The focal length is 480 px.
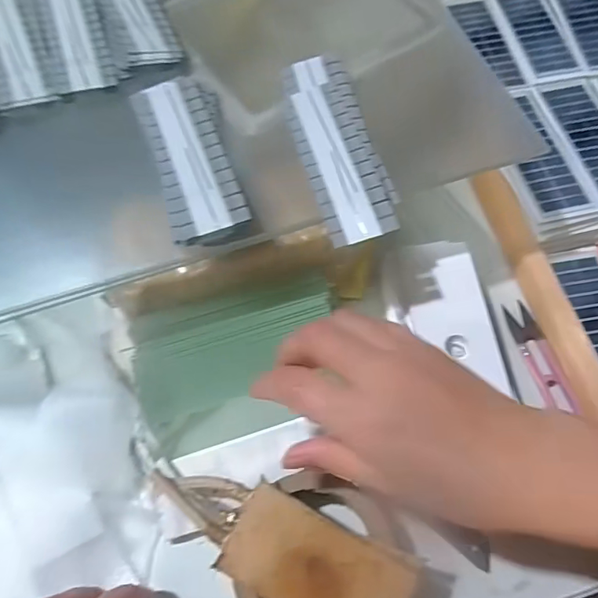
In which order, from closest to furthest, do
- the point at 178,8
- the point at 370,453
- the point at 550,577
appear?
the point at 370,453 → the point at 550,577 → the point at 178,8

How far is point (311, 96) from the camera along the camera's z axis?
0.32 meters

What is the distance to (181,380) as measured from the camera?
325 millimetres

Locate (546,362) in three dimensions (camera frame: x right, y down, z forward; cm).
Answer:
(18.4, 4.8, 35.8)

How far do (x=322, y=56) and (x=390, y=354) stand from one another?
0.733ft

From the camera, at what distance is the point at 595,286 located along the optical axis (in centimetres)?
38.2

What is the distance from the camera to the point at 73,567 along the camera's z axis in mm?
291

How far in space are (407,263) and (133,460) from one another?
8.98 inches

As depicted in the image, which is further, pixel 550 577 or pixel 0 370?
pixel 0 370

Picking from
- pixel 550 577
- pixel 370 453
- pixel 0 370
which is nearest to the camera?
pixel 370 453

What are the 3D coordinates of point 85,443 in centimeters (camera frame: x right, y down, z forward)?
(-13.8, 9.3, 31.1)

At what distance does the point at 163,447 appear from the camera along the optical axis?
32.1cm

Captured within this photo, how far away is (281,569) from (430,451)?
11.1cm

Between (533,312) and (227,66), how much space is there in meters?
0.30

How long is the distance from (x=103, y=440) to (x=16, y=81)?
0.24 meters

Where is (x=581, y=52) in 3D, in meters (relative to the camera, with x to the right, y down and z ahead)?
(0.264, -0.230, 0.450)

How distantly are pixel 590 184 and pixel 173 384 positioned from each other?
35.8 centimetres

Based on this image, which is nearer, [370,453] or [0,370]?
[370,453]

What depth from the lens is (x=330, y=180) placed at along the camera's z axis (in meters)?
0.29

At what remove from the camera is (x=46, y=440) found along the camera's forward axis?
30.6 cm

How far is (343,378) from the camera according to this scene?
22.9 cm

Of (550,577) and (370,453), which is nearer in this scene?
(370,453)

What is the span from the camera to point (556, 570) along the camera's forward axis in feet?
0.97
